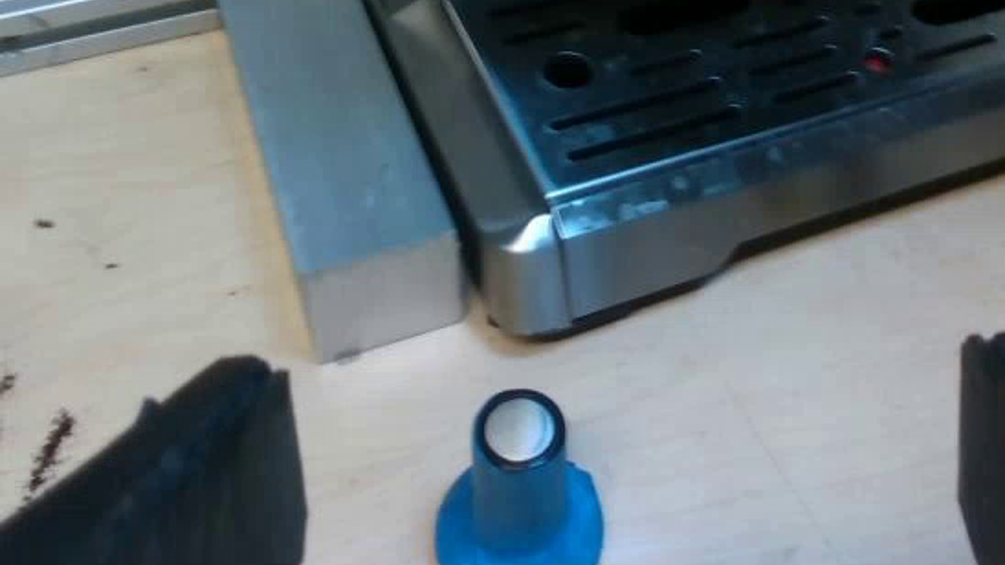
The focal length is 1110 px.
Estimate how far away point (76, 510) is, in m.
0.084
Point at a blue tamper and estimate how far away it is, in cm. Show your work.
Location: (519, 520)
Edge pixels: (450, 490), (595, 490)
Span in the image = 595 − 450 = 145 px
True span ≈ 4.3 cm
Depth = focal length × true span / span in the image = 1110 × 4.3 / 145 = 32.9 cm
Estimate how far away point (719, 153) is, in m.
0.379
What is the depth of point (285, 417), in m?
0.116
